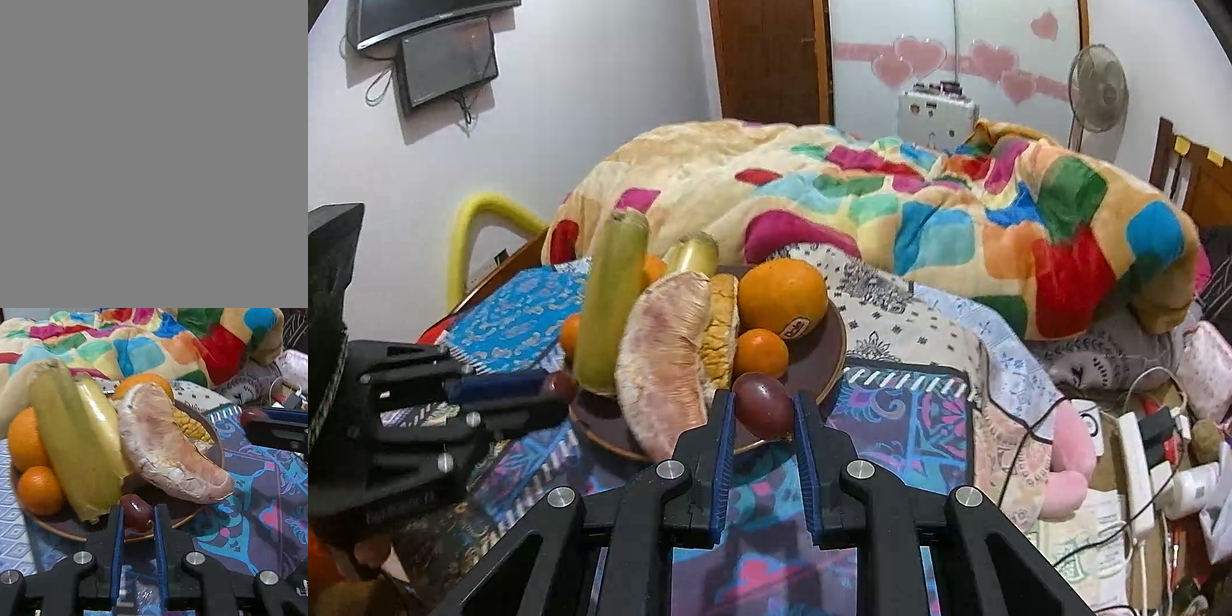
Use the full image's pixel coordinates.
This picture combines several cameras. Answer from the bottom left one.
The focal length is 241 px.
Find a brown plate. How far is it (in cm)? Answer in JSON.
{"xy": [217, 454], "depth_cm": 20.5}
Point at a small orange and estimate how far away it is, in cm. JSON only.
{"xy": [40, 490], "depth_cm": 15.1}
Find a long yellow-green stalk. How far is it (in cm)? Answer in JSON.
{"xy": [77, 446], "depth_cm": 14.5}
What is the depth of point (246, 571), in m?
0.146
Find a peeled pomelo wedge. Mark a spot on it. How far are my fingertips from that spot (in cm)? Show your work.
Where the fingertips would meet: pixel (139, 513), depth ≈ 13.1 cm
Peeled pomelo wedge: pixel (170, 453), depth ≈ 15.6 cm
Ahead = object depth − fingertip depth = 15.6 − 13.1 = 2.5 cm
Right of the fingertips ≈ 2.0 cm
Down from the fingertips ≈ -3.3 cm
Total distance = √(ahead² + right² + down²) = √(2.5² + 2.0² + (-3.3)²) = 4.6 cm
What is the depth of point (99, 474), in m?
0.149
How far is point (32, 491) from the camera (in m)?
0.150
